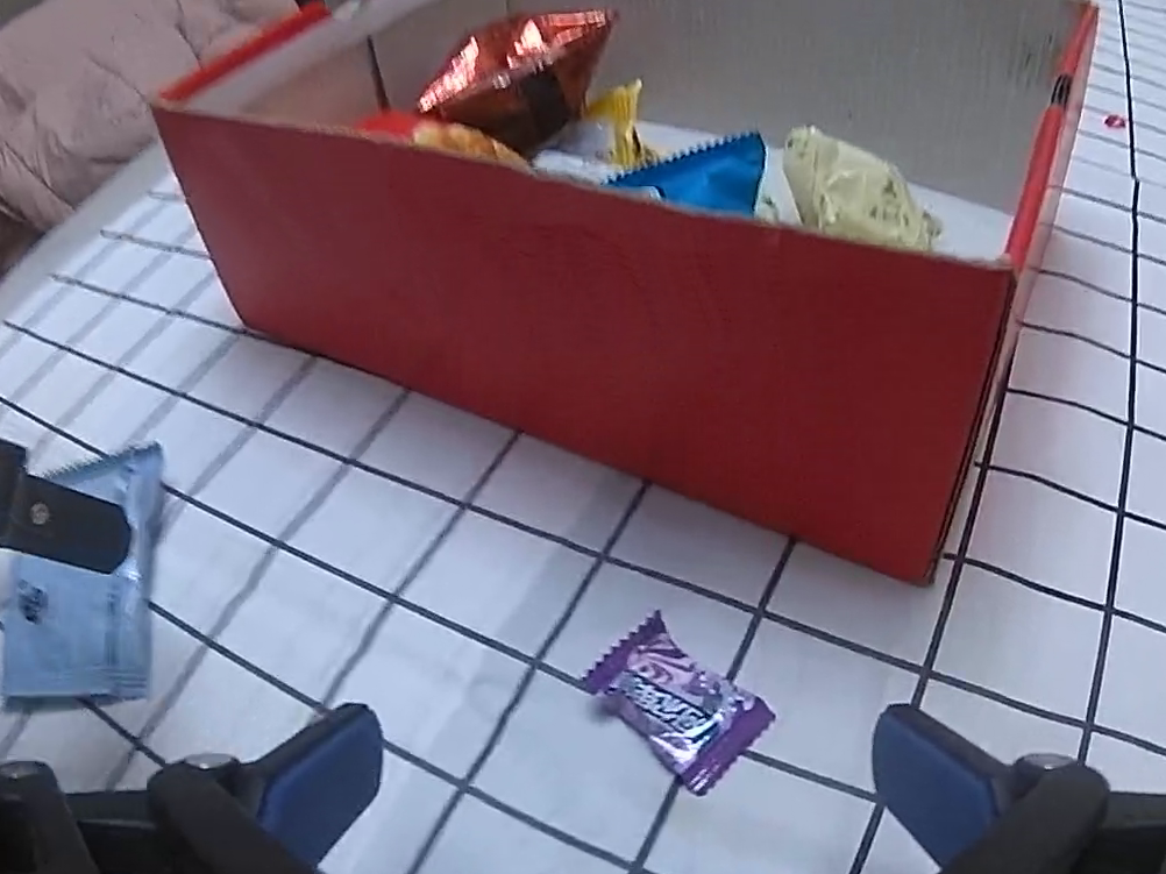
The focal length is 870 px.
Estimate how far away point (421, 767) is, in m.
0.208
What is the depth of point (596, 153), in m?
0.335
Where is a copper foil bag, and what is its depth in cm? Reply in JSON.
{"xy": [523, 71], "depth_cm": 30.3}
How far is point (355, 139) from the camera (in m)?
0.197
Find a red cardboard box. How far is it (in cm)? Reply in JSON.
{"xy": [604, 315], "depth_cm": 20.5}
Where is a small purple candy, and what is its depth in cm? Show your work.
Position in the image: (680, 700)
Edge pixels: (619, 641), (737, 759)
Size in the image = √((737 − 619)² + (759 − 641)²) = 167 px
Physical size ≈ 4.1 cm
Depth = focal length × physical size / size in the image = 870 × 4.1 / 167 = 21.4 cm
